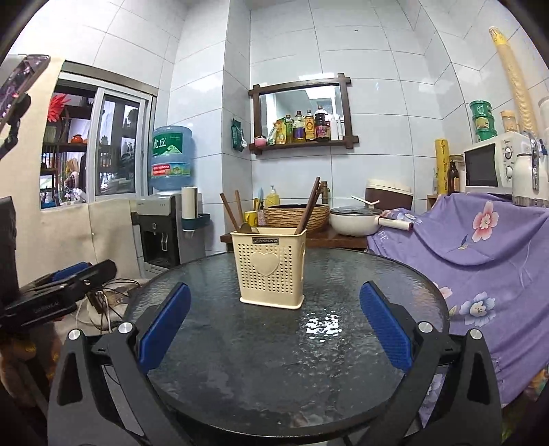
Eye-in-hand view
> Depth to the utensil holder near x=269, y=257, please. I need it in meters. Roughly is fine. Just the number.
0.40
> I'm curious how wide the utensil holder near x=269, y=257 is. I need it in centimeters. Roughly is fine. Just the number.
14
